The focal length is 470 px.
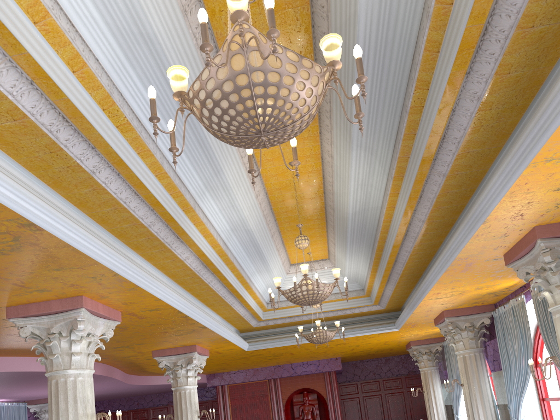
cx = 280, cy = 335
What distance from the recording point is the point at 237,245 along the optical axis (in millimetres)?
7929

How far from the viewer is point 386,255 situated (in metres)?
8.08

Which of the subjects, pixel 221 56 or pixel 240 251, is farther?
pixel 240 251

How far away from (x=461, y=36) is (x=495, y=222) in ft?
7.49

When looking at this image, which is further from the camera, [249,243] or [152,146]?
[249,243]

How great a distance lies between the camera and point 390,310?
12257 mm

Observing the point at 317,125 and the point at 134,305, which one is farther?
the point at 134,305

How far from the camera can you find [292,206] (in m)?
7.99

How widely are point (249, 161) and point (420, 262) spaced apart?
595cm

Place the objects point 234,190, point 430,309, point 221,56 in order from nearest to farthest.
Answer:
point 221,56, point 234,190, point 430,309

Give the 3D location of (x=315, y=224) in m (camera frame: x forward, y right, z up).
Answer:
(8.89, 0.67, 2.12)

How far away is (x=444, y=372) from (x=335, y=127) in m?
11.6

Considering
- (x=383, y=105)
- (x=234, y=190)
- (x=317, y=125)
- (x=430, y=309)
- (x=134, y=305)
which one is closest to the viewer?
(x=383, y=105)

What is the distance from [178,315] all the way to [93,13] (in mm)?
4684

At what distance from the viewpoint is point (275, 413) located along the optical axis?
17140 mm

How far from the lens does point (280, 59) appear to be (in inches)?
81.7

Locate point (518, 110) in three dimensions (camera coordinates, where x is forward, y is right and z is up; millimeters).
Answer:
(4010, 2039, 1928)

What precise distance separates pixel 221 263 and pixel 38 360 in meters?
3.15

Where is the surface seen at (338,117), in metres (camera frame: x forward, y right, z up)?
(5.18, 0.65, 2.42)

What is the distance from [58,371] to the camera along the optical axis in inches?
236

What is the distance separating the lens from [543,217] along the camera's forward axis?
16.6 feet

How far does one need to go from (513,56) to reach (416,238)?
3.64m

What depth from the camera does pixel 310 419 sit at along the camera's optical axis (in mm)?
17236
